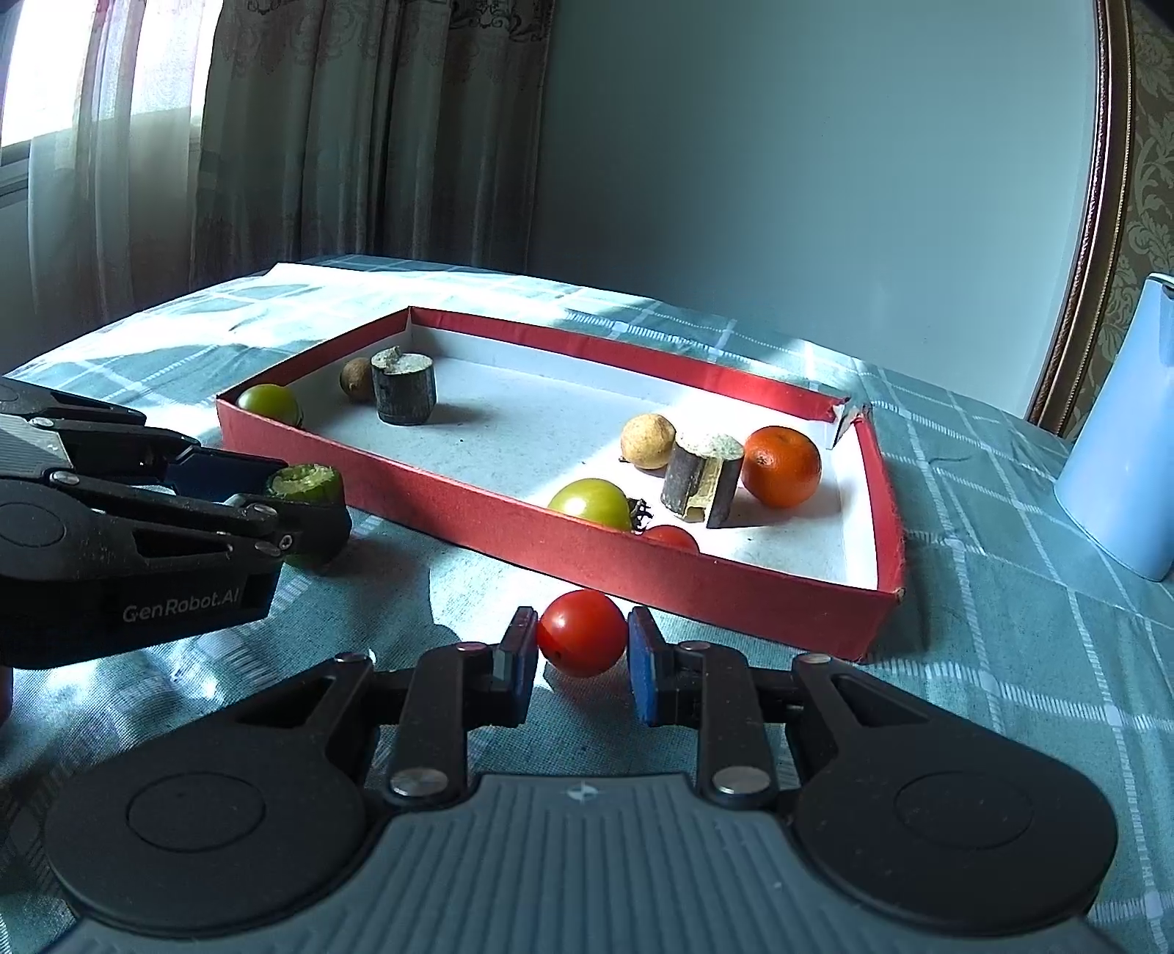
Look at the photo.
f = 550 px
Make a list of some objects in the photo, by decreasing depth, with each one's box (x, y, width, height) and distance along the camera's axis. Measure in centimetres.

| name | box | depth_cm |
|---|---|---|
| gray curtain | [192, 0, 361, 287] | 87.5 |
| red shallow box | [216, 307, 688, 353] | 31.6 |
| brown round fruit | [340, 357, 35, 47] | 29.4 |
| brown round fruit | [620, 413, 56, 57] | 26.8 |
| brown round fruit | [741, 426, 81, 83] | 25.0 |
| green tomato | [236, 384, 66, 43] | 23.8 |
| green tomato | [549, 478, 83, 53] | 19.7 |

